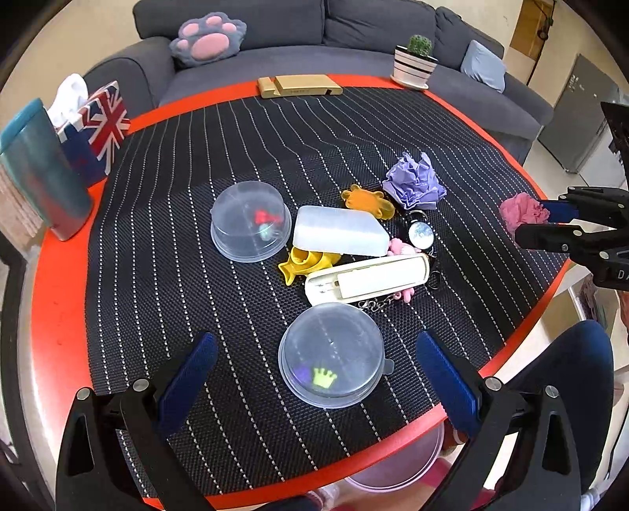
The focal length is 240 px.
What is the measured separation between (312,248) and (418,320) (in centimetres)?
8.5

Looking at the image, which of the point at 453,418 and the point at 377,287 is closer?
the point at 453,418

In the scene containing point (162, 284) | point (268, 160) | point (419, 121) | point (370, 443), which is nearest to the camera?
point (370, 443)

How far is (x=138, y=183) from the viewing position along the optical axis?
0.194 metres

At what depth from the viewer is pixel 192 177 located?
19.5 centimetres

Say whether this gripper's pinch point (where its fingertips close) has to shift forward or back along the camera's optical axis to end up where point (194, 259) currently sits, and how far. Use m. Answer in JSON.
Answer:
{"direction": "forward", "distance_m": 0.027}

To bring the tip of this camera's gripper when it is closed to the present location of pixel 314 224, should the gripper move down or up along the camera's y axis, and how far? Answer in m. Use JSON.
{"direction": "up", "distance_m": 0.059}

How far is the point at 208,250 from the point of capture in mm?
162

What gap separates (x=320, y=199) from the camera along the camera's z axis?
0.628 feet

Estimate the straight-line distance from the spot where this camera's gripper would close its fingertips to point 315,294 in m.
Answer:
0.022

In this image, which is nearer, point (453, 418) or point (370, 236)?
point (453, 418)

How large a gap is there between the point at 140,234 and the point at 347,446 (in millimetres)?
215

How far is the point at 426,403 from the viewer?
12.1 cm

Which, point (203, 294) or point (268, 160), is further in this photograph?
point (268, 160)

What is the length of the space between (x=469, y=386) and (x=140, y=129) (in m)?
0.454

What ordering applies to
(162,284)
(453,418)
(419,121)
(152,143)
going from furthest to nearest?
(419,121), (152,143), (162,284), (453,418)

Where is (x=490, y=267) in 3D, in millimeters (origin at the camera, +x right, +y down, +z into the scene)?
(154, 1, 176)

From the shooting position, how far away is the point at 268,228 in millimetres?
151

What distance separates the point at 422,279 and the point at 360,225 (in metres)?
0.050

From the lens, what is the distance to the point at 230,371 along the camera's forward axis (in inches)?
4.92

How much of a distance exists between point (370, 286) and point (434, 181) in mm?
114

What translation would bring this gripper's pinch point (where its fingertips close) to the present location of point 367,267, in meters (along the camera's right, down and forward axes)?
(0.029, -0.034, 0.007)

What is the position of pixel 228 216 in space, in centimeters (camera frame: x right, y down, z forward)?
(-5.8, -3.2, 14.8)

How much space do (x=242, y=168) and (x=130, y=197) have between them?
0.401 feet

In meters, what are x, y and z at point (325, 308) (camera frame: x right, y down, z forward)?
(0.004, 0.023, 0.127)

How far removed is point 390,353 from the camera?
13.6 cm

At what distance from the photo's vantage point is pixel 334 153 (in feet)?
0.690
